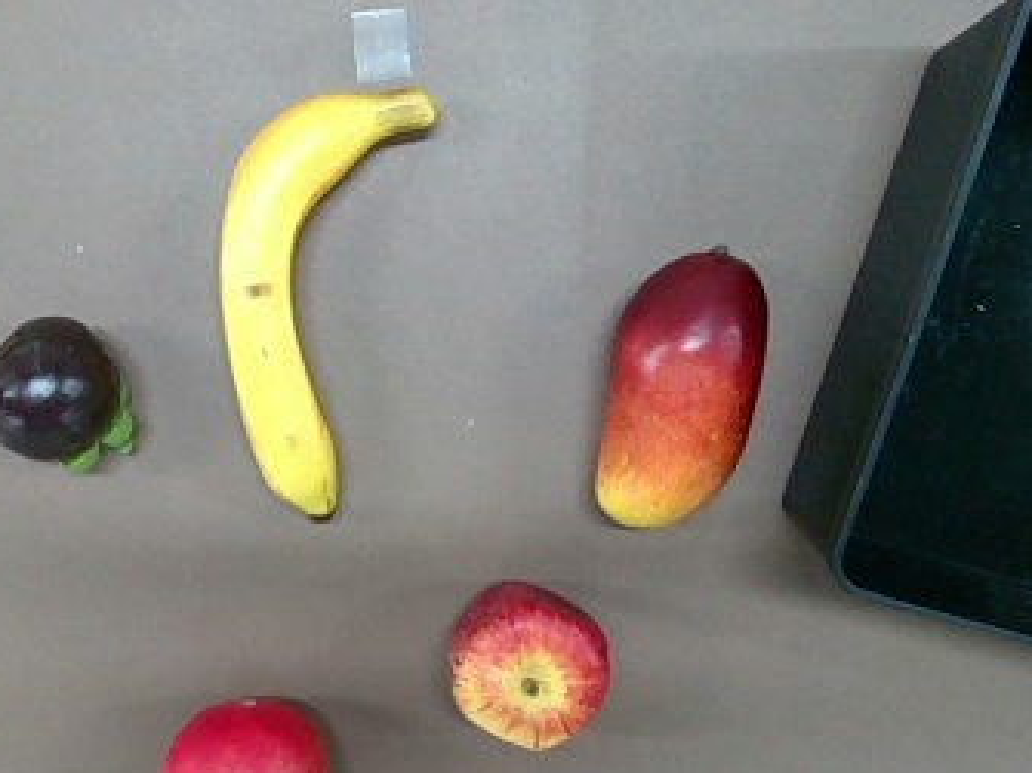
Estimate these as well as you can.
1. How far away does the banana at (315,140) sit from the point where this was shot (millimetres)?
494 millimetres
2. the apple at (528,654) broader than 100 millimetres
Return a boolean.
false
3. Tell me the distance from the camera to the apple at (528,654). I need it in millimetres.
497 millimetres
